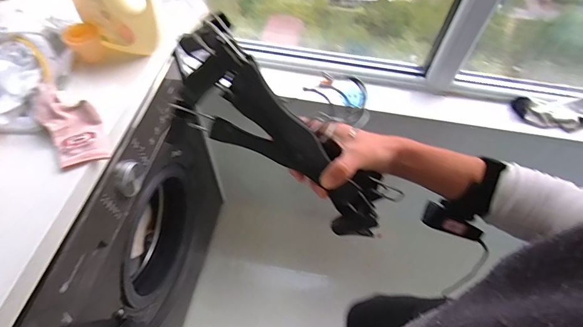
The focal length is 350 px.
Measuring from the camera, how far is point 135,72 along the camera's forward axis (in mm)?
747

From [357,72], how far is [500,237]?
1.829ft

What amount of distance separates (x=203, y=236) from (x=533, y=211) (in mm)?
1145

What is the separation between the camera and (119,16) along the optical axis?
0.60m

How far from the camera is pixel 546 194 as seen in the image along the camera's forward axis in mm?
376

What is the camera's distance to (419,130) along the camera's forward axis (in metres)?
0.88

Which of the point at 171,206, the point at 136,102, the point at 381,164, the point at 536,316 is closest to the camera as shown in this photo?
the point at 536,316

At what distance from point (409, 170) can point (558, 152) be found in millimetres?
659

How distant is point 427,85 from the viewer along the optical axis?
87.8 centimetres

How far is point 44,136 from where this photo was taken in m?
0.55

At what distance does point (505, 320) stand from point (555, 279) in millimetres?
51

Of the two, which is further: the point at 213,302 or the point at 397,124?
the point at 213,302

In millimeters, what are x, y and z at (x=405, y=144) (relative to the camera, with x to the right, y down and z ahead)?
(133, -22, 408)

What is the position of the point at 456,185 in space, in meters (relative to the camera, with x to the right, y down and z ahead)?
(0.192, 0.025, 0.409)

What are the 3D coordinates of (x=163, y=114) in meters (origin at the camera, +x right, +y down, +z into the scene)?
(-0.264, -0.103, 0.728)

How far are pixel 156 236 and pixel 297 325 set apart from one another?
0.60 meters

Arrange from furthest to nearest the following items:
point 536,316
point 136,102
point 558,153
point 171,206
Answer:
1. point 171,206
2. point 558,153
3. point 136,102
4. point 536,316

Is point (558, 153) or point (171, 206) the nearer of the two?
point (558, 153)

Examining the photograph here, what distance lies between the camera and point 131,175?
686 mm

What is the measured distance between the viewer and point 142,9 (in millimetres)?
590

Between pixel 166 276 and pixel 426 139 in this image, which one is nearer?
pixel 426 139

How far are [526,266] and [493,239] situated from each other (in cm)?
14.8

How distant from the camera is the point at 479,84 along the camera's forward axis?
869 mm
